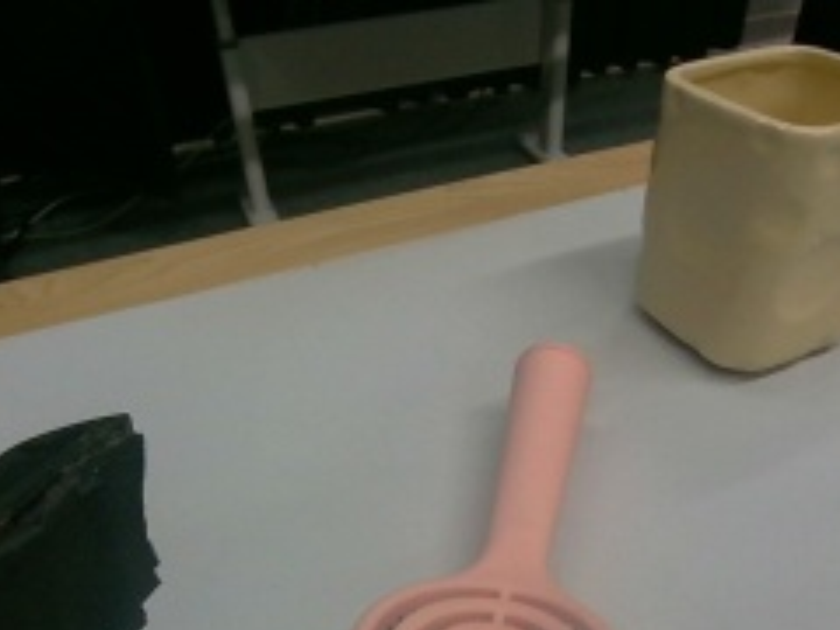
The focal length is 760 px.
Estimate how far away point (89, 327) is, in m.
0.376
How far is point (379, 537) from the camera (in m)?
0.272
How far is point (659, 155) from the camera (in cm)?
31.6
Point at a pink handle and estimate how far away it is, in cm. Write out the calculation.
Position in the image: (554, 376)
Opposite edges: (504, 455), (569, 469)
Size in the image = sqrt((569 - 504)**2 + (469 - 455)**2) = 66 px
Actual size ~ 2.3 cm
Depth = focal length * actual size / size in the image = 760 * 2.3 / 66 = 26.5 cm
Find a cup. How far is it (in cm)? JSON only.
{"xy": [827, 183], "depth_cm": 26.9}
